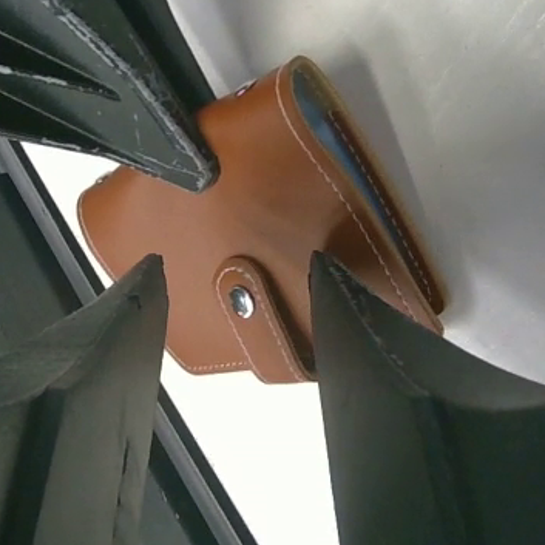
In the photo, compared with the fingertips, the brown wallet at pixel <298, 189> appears higher.
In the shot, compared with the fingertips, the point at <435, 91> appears higher.
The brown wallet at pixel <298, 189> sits 1.0 in from the gripper's fingertips.
